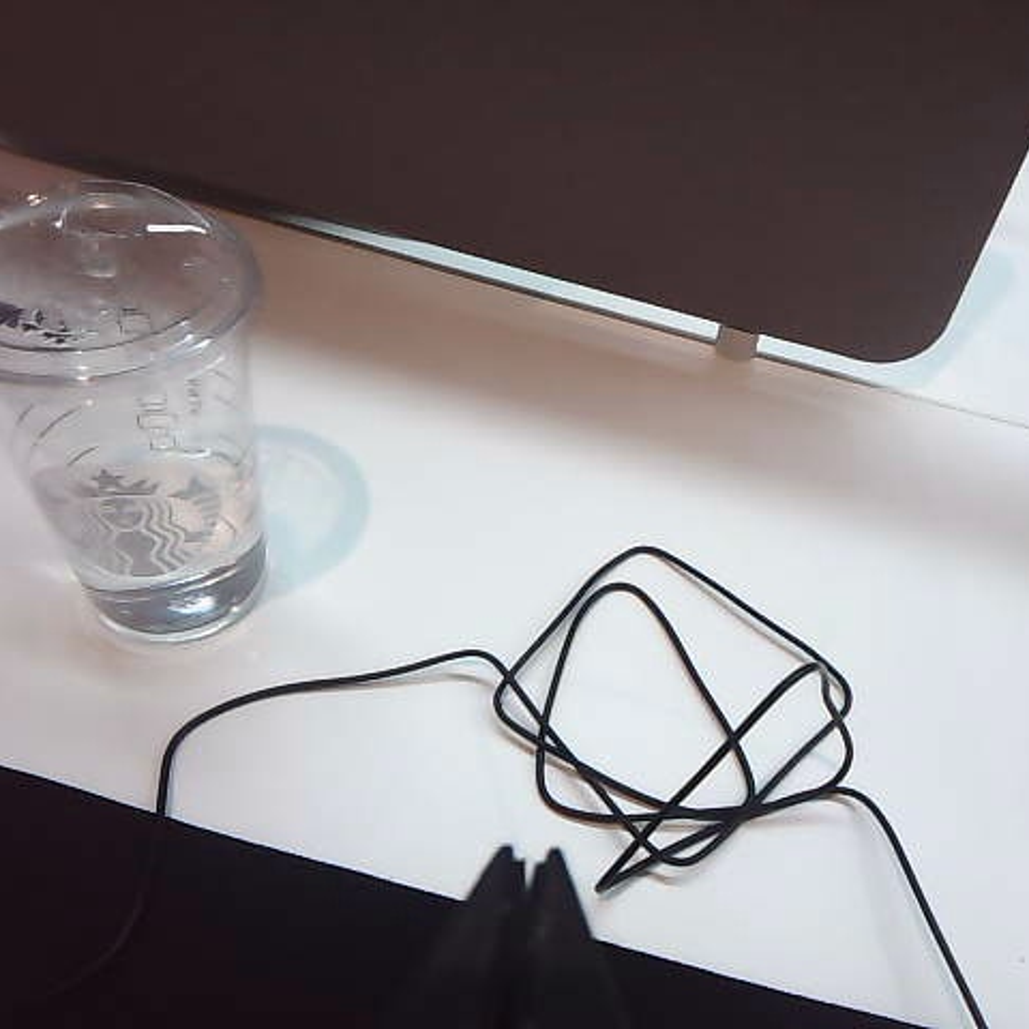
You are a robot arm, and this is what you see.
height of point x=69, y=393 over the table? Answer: 0.13 m
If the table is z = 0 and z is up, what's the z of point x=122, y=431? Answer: 0.12 m
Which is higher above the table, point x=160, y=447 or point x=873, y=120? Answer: point x=873, y=120
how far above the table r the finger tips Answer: 0.23 m
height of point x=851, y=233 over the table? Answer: 0.10 m
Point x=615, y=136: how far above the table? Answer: 0.12 m
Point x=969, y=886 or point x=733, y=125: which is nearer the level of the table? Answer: point x=969, y=886
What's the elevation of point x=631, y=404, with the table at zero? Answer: 0.00 m
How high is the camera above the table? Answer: 0.33 m
